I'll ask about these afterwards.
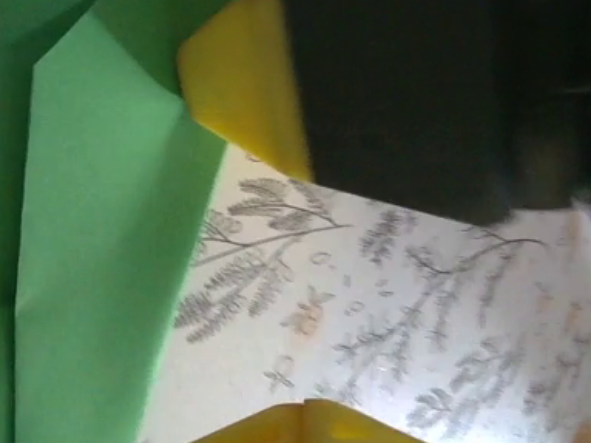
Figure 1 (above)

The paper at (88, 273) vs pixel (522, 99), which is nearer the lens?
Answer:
That's pixel (522, 99).
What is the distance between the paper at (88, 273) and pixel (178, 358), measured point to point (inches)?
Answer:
It's about 1.3 inches.
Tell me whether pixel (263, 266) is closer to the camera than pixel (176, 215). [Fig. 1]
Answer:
no
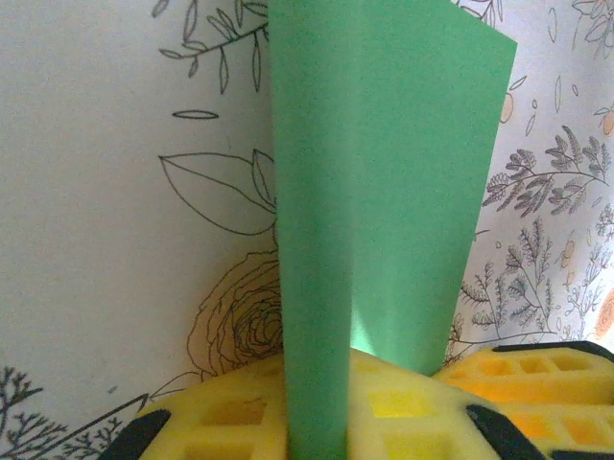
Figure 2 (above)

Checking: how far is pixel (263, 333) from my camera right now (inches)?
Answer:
Somewhere near 3.3 inches.
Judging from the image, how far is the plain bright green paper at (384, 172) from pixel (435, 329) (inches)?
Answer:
Somewhere around 2.4 inches.
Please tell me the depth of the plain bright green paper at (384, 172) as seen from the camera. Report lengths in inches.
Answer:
Roughly 3.6 inches from the viewpoint.
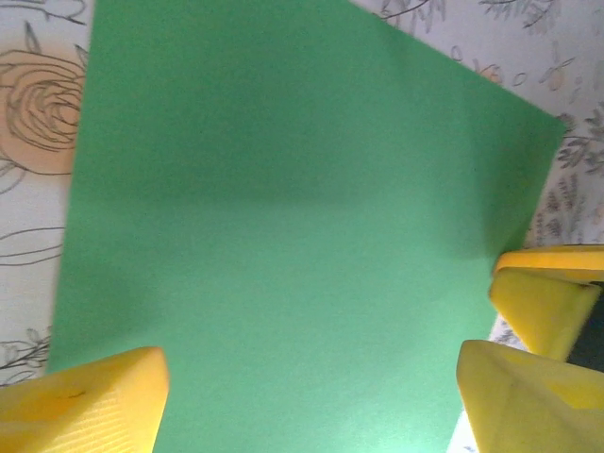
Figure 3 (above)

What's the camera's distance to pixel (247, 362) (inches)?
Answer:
I'd estimate 4.9 inches.
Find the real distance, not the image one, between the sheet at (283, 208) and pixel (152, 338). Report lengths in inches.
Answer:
I'd say 2.2 inches.
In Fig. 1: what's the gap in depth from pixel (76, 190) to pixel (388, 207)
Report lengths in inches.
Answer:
2.8 inches, approximately.
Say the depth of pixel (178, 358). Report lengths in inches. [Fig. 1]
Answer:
Depth: 5.4 inches.
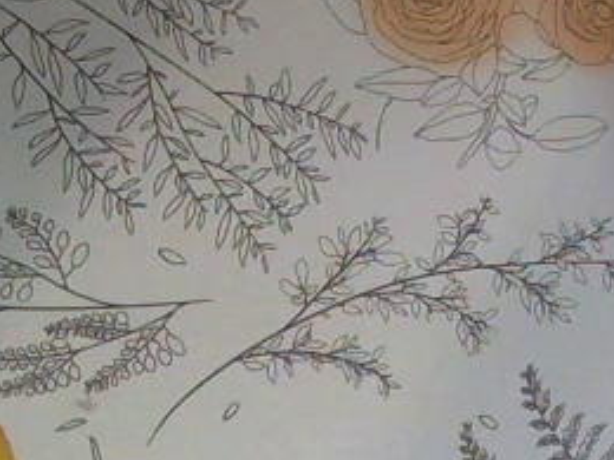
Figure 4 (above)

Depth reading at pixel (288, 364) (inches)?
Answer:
7.9 inches, roughly.
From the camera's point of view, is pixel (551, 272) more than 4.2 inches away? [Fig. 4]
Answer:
yes
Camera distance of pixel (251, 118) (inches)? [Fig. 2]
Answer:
Depth: 2.8 inches.
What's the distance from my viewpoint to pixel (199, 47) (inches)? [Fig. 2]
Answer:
2.5 inches.
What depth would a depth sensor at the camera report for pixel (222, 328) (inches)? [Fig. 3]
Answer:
Looks like 4.6 inches.
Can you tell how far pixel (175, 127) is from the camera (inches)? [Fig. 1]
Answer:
Approximately 5.0 inches.
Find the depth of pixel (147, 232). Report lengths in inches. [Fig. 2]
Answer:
Close to 2.6 inches.
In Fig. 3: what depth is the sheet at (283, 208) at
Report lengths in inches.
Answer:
Maybe 4.6 inches.
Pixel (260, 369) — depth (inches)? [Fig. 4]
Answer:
Estimated at 7.8 inches.
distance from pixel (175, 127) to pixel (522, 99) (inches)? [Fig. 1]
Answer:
I get 2.8 inches.
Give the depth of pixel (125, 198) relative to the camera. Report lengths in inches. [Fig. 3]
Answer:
Roughly 3.7 inches.
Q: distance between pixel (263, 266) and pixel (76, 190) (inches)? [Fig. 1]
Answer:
I'd say 2.1 inches.
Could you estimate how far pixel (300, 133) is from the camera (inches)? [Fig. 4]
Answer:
Its depth is about 7.9 inches.
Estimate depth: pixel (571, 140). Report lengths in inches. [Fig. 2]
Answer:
It's about 5.9 inches away.
